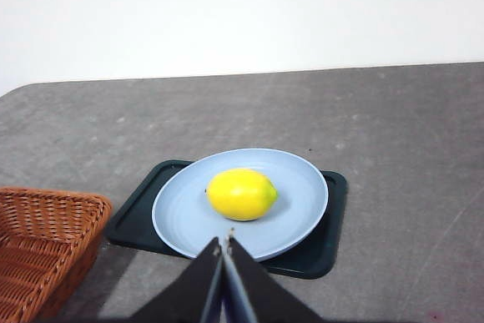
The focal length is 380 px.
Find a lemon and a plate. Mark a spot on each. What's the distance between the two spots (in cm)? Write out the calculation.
Lemon: at (241, 194), depth ≈ 38.4 cm
Plate: at (300, 184), depth ≈ 44.1 cm
Gap across the image ≈ 7.3 cm
Depth gap = 44.1 - 38.4 = 5.7 cm
Straight-line distance = √(gap across the image² + depth gap²) = √(7.3² + 5.7²) = 9.3 cm
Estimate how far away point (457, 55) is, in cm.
65.0
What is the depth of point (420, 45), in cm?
65.8
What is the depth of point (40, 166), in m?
0.620
